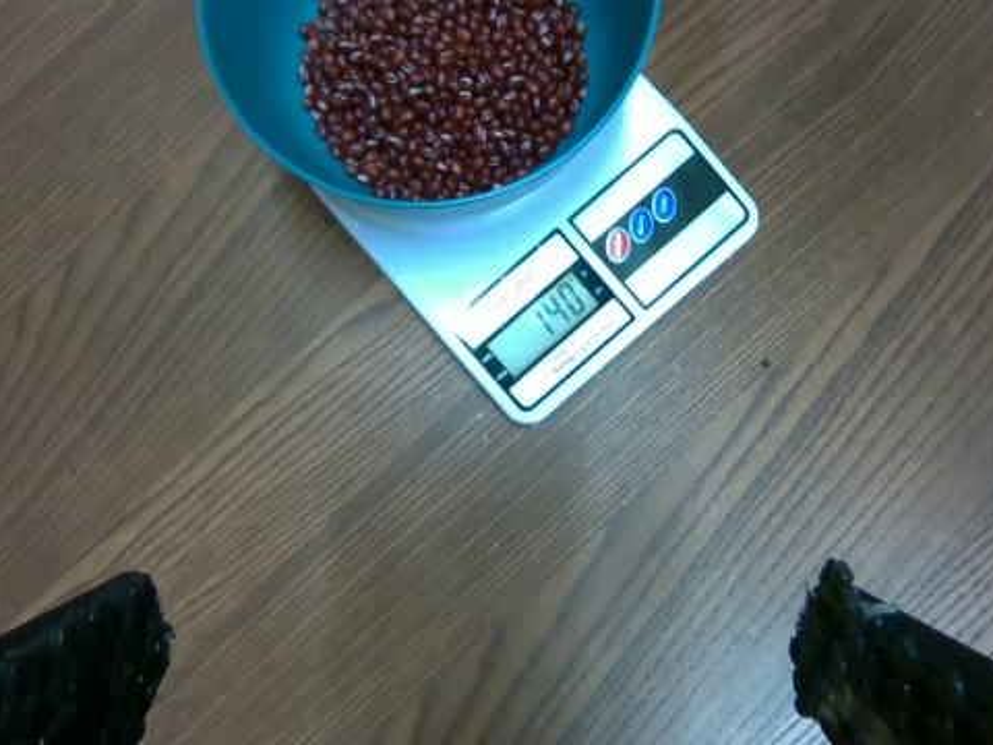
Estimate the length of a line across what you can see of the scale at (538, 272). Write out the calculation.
Physical size ≈ 15.3 cm
Edge pixels: (421, 316), (669, 103)
Size in the image = √((669 - 421)² + (316 - 103)²) = 327 px
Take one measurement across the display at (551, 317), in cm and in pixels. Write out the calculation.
Physical size ≈ 5.2 cm
Edge pixels: (501, 361), (585, 288)
Size in the image = √((585 - 501)² + (361 - 288)²) = 111 px
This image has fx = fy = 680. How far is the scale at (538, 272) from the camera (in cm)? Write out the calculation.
Depth = focal length · physical size / size in the image = 680 · 15.3 / 327 = 31.8 cm
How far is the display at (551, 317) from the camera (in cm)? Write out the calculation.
Depth = focal length · physical size / size in the image = 680 · 5.2 / 111 = 31.9 cm
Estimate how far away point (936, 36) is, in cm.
33.2
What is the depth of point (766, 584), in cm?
31.4
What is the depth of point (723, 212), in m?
0.314
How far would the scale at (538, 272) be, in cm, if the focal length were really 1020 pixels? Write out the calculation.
Depth = focal length · physical size / size in the image = 1020 · 15.3 / 327 = 47.7 cm
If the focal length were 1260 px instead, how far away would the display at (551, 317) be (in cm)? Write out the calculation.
Depth = focal length · physical size / size in the image = 1260 · 5.2 / 111 = 59.0 cm
